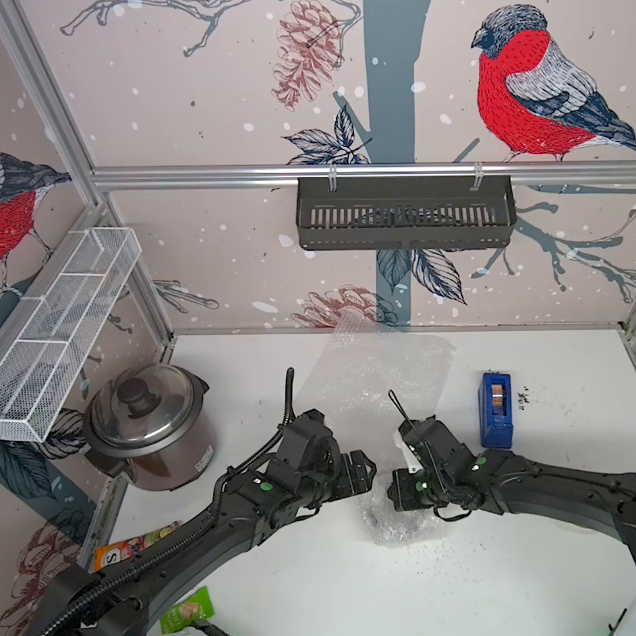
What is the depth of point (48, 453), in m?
0.856
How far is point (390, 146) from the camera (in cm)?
94.9
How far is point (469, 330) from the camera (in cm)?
126.4
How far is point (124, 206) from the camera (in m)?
1.012
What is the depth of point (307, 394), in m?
1.116
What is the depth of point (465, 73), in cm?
84.9
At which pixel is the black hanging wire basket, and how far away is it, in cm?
(357, 216), 108.3 cm
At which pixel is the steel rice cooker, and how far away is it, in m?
(149, 425), 0.866 m
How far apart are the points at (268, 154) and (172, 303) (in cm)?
47.2
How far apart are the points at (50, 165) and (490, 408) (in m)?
0.943
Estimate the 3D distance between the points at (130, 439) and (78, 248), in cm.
35.9
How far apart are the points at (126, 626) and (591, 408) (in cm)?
97.4
